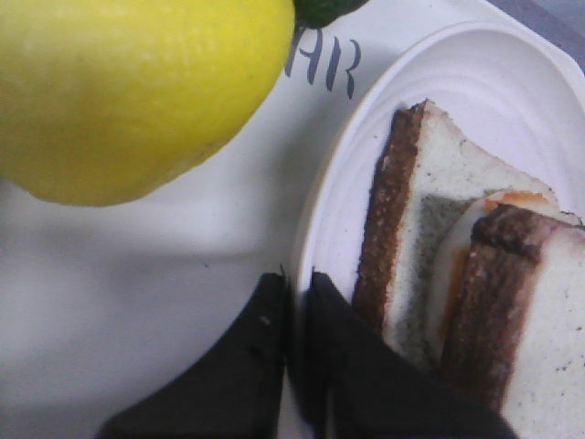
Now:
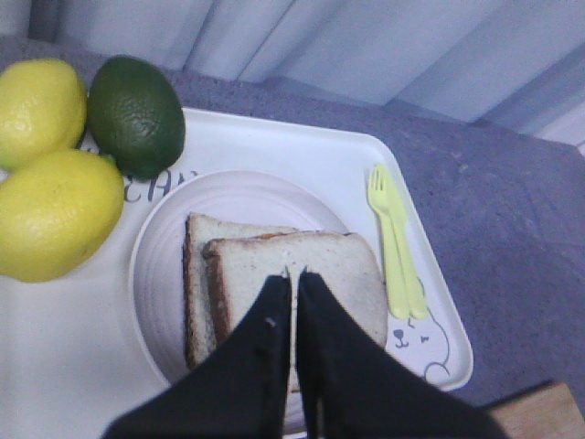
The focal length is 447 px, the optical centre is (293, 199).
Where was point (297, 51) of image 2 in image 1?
out of view
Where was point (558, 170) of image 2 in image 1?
out of view
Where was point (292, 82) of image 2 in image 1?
out of view
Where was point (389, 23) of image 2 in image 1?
out of view
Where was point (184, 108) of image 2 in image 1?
out of view
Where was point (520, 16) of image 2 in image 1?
out of view
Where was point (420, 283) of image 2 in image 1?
out of view
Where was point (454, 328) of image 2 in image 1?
out of view
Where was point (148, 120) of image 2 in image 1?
out of view
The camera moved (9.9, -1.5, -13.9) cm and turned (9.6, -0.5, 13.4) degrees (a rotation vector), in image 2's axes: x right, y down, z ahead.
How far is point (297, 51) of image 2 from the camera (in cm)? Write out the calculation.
Same point in image 1: out of view, so can't triangulate
Estimated depth ~ 47.7 cm
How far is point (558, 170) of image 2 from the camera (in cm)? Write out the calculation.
Same point in image 1: out of view, so can't triangulate
Estimated depth ~ 73.1 cm
